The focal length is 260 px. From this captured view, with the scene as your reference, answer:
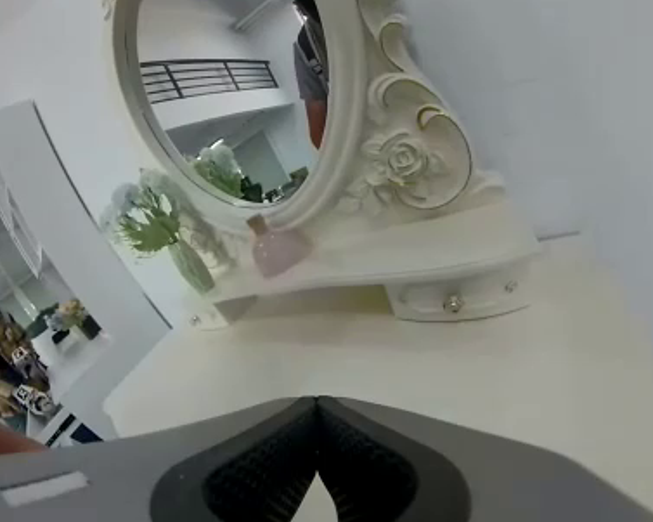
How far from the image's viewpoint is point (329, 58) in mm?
292

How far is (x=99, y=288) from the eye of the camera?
0.915m

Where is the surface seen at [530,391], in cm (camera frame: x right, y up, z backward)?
(19.1, -12.0, -19.3)

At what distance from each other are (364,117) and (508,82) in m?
0.191

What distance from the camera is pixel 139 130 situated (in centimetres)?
48.0

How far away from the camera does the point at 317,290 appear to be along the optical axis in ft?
1.775

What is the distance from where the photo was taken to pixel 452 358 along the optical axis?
0.269 meters

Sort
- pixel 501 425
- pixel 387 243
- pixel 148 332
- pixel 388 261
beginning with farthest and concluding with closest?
1. pixel 148 332
2. pixel 387 243
3. pixel 388 261
4. pixel 501 425

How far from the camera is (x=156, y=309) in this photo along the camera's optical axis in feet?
3.679

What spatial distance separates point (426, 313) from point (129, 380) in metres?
0.728

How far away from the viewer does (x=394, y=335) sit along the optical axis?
34.1 centimetres

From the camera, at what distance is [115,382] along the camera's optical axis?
881 mm

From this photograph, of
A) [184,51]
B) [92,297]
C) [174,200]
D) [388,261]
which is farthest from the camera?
[184,51]

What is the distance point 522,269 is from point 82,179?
53.43 inches

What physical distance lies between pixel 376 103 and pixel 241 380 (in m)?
0.453

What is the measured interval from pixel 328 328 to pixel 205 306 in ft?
1.024

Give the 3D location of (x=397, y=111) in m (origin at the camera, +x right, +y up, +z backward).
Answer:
(0.093, 0.194, -0.310)

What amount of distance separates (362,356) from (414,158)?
0.880 ft

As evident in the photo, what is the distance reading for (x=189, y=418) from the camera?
35.1 centimetres

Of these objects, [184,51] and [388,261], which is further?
[184,51]

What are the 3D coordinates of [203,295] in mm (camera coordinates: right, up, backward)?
(-278, -78, -555)

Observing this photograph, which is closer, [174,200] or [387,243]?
[387,243]

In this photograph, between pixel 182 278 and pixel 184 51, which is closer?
pixel 182 278
